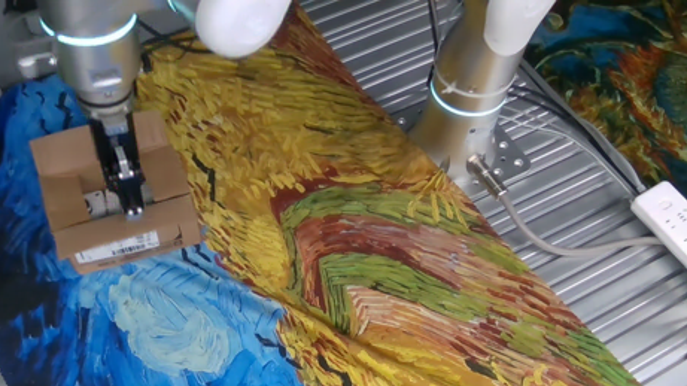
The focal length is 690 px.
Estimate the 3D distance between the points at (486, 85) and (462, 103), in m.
0.051
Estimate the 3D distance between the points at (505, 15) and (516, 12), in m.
0.014
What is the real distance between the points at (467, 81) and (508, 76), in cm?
6.4
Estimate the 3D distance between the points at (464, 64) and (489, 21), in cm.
9.7
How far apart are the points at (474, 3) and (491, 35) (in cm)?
4.9
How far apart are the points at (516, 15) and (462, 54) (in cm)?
11.1
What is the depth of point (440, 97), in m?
1.104
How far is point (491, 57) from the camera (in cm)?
98.8
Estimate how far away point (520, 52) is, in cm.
100.5
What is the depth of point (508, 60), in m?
1.001
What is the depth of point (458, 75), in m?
1.039
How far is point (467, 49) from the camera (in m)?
0.998
